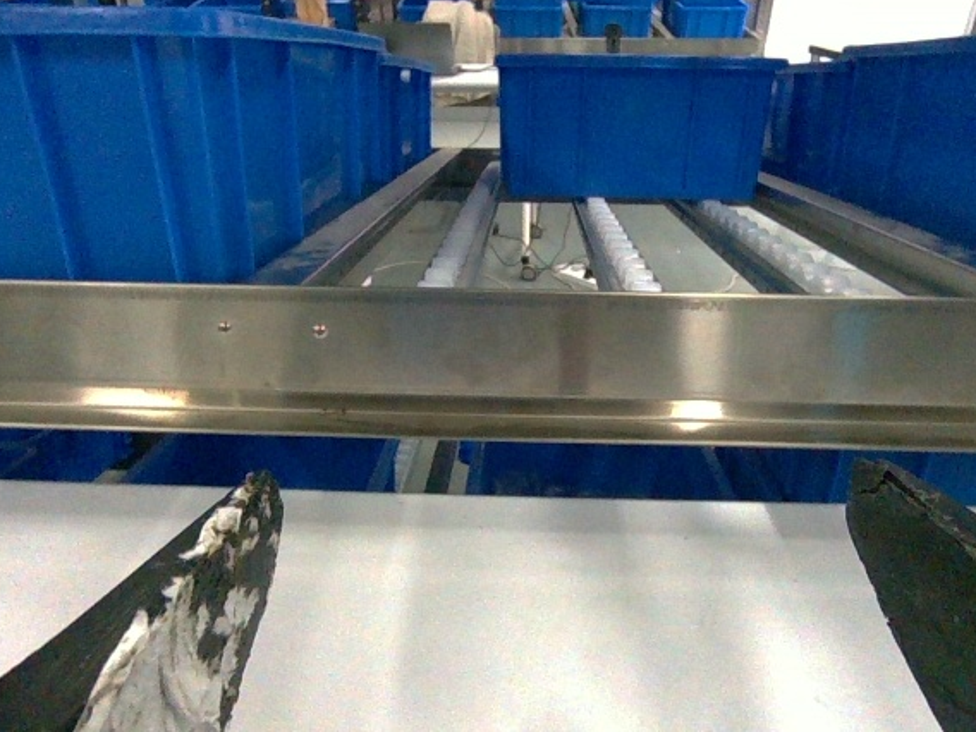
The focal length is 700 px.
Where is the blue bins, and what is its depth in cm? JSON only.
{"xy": [152, 141], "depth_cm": 37.1}
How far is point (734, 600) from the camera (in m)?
0.421
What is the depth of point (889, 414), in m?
0.427
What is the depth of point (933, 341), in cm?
40.1
